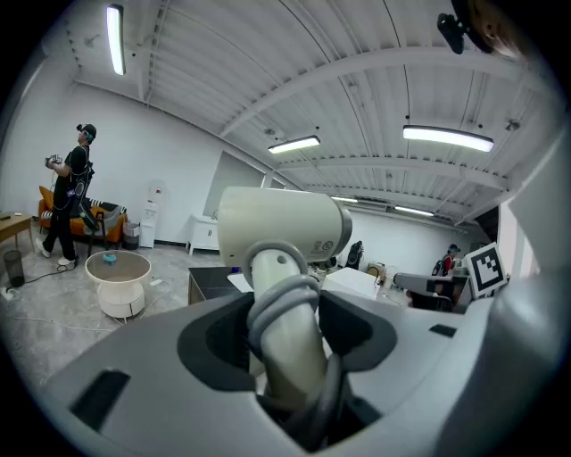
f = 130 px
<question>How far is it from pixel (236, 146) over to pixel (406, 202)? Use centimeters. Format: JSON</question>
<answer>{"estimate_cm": 461}</answer>
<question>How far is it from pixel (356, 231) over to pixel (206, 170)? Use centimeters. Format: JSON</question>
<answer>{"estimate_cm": 517}</answer>
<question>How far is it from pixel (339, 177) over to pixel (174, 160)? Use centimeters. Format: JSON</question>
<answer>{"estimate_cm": 399}</answer>
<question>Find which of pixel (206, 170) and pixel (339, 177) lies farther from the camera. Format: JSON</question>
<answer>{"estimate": "pixel (339, 177)"}</answer>
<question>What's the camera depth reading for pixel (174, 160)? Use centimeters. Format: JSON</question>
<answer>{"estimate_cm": 208}</answer>
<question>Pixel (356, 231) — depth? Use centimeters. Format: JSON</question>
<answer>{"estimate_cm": 479}</answer>
